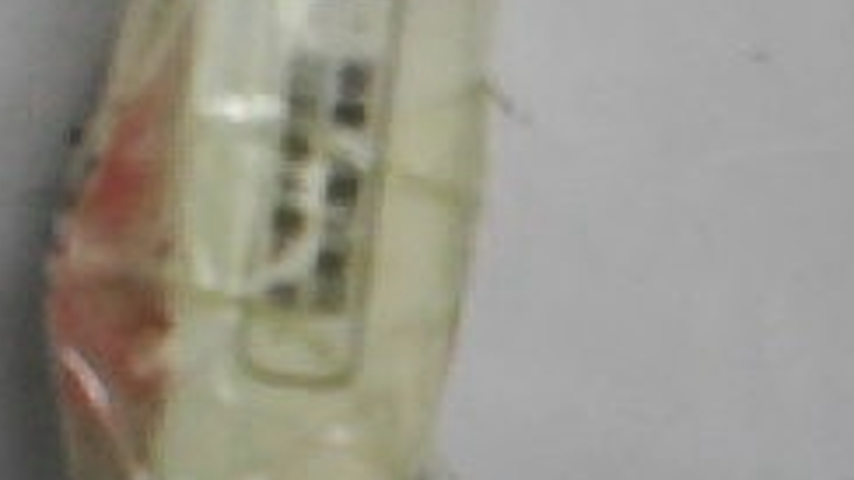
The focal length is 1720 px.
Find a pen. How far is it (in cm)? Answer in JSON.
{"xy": [341, 138], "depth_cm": 8.9}
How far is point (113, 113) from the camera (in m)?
0.103
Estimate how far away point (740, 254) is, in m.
0.125
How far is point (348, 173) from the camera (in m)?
0.089
